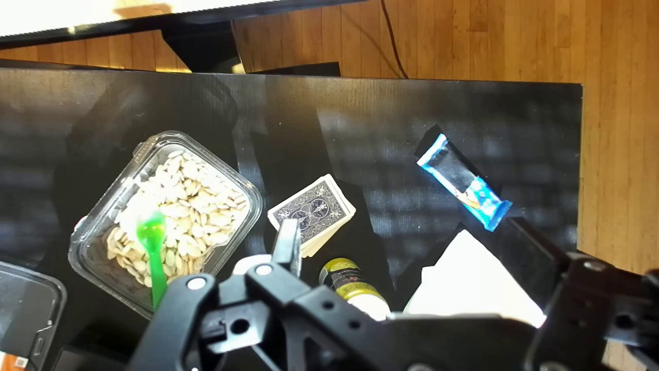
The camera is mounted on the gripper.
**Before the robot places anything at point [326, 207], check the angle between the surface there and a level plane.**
3 degrees

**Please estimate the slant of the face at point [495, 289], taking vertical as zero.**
85 degrees

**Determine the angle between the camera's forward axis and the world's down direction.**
8 degrees

